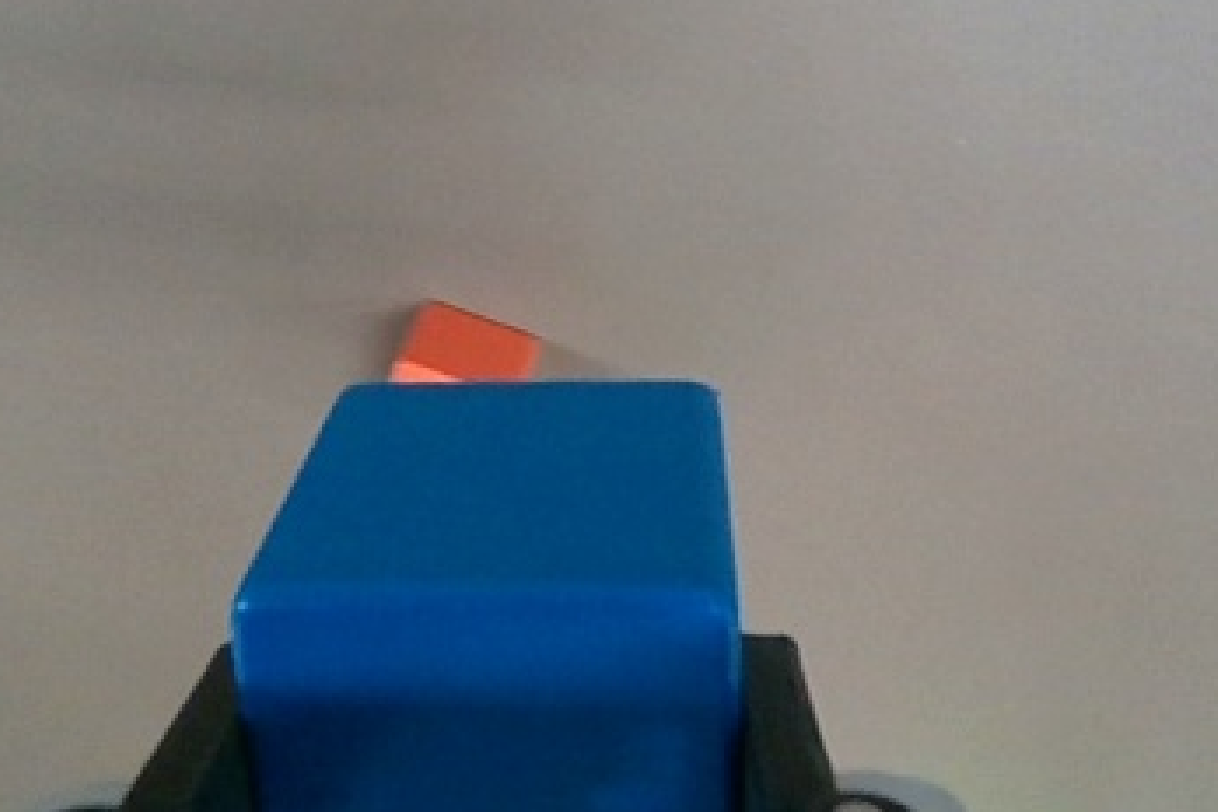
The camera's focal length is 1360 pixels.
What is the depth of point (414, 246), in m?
0.557
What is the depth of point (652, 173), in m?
0.529
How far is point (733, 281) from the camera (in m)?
0.545
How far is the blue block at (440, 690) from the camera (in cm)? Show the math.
Actual size: about 5.0 cm
Edge pixels: (244, 694), (737, 685)
Apparent size = sqrt((737 - 244)^2 + (694 - 685)^2) = 493 px
Depth = focal length * actual size / apparent size = 1360 * 5.0 / 493 = 13.8 cm
